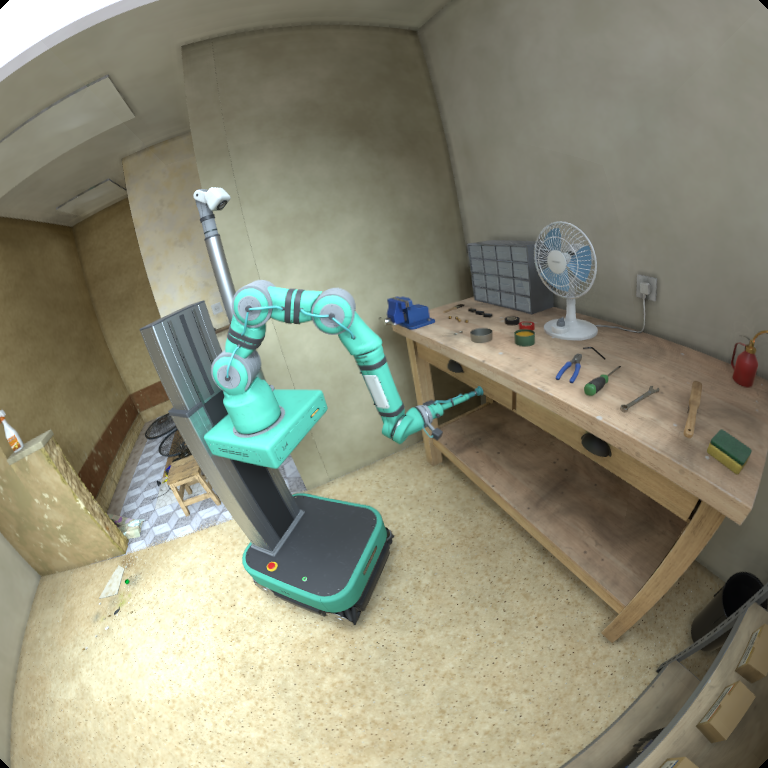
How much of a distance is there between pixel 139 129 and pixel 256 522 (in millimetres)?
2584

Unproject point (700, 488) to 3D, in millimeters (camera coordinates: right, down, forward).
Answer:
(598, 198, 378)

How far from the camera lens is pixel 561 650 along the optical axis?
76.5cm

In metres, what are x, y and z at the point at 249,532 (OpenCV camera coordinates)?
(-0.542, 0.599, 1.133)

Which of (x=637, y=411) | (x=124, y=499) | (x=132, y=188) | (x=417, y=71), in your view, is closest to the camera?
(x=637, y=411)

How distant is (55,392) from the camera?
1.651m

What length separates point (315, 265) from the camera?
143.6 cm

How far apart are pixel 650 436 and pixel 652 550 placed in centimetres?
70.2

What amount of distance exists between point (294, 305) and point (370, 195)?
1013 millimetres

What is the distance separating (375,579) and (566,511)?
2.700 ft

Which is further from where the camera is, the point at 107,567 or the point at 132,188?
the point at 132,188

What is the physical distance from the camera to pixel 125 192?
214.6 centimetres

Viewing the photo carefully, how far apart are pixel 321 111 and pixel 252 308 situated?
3.977 ft

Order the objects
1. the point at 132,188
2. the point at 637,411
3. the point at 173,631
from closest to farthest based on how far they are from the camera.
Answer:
the point at 637,411 → the point at 173,631 → the point at 132,188

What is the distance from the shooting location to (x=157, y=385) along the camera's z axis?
3230mm

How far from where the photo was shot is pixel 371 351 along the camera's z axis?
31.55 inches

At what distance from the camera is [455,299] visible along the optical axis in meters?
1.820

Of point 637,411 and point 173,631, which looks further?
point 173,631

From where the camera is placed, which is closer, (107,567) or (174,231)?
(107,567)

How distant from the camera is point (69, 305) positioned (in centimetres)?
205.8

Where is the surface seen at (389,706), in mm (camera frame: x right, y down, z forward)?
(19, 1127, 729)

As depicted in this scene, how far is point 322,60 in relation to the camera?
1014 millimetres

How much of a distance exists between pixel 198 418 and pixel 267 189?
1.036 meters
